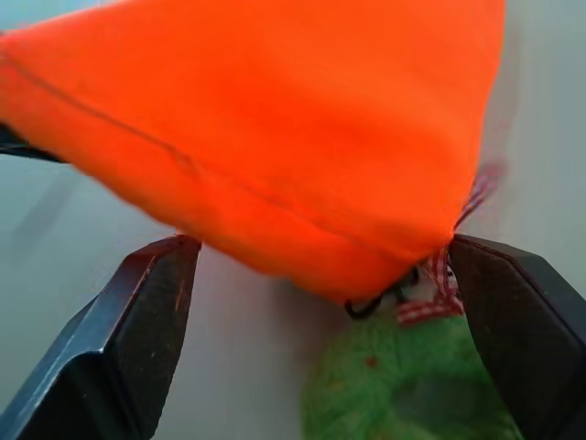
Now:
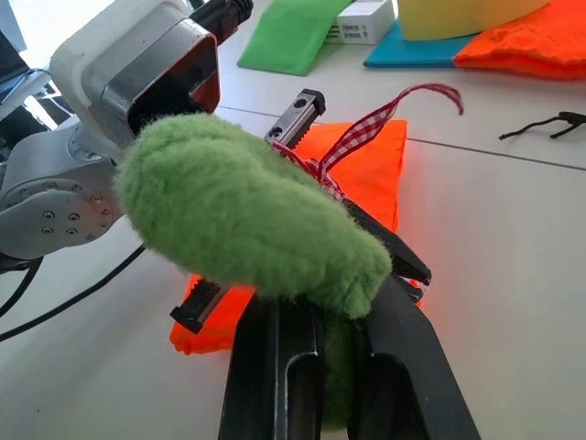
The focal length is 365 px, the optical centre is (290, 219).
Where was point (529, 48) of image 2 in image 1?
out of view
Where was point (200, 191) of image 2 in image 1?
moved
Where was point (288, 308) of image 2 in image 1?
moved
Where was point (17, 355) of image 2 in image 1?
out of view
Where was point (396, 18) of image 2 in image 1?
out of view
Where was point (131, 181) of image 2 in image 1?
moved
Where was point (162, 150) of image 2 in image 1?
moved
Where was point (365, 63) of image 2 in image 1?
out of view
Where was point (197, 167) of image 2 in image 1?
moved
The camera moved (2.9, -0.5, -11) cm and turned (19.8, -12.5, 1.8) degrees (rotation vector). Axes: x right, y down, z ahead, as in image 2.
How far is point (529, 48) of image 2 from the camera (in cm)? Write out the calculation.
Same point in image 1: out of view, so can't triangulate
Depth: about 28.4 cm
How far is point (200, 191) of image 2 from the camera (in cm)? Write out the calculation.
Same point in image 1: it moved, so can't triangulate
Depth: about 5.7 cm
